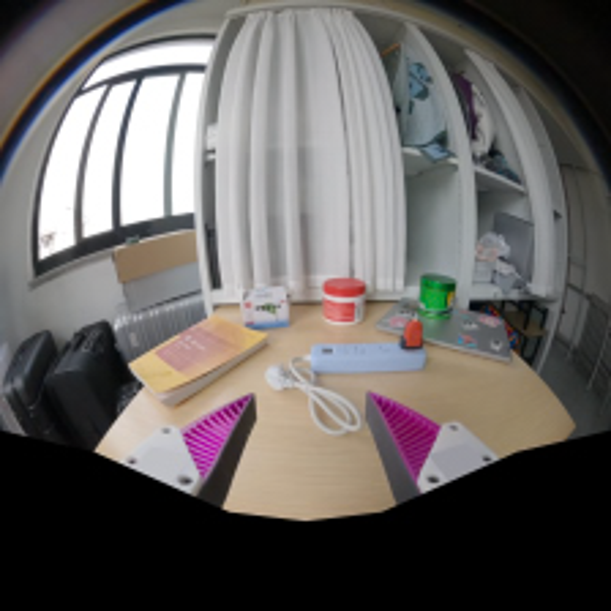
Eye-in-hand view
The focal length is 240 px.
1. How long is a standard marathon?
About 42.2 kilometres
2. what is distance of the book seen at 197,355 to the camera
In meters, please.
0.369
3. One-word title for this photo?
Tabletop
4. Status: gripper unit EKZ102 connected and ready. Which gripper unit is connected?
The connected gripper unit is EKZ102.
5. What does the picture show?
A gripper with two pink-lined fingers faces a wooden table holding a book, a power strip, jars, a small box and a laptop, with a white curtain and shelves behind.
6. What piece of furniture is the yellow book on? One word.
Table
